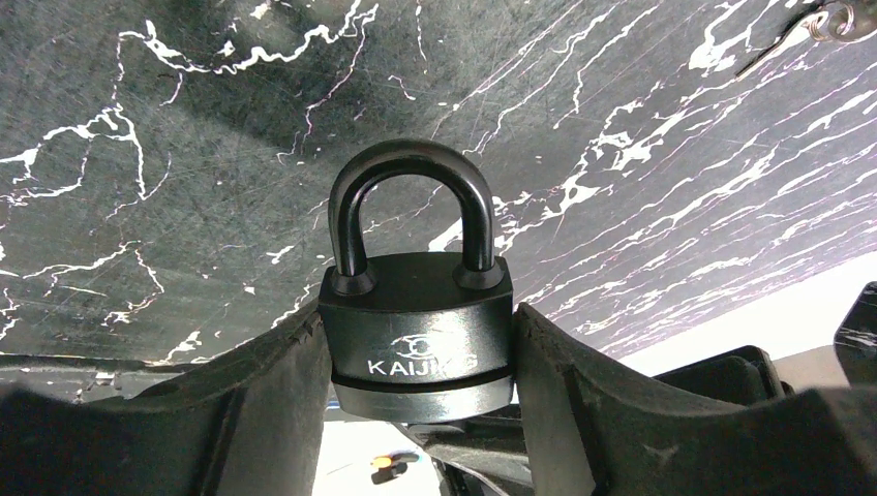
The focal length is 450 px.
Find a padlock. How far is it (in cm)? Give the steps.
Pixel: (415, 307)
Opposite edges: (323, 281), (511, 281)
Size in pixels = 511 − 323 = 188 px
True size ≈ 5.3 cm
Depth = focal length × true size / size in pixels = 450 × 5.3 / 188 = 12.7 cm
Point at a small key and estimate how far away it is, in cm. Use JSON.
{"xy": [795, 35], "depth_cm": 17.0}
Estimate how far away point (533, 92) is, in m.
0.162
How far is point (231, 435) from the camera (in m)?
0.064
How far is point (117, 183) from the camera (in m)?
0.148
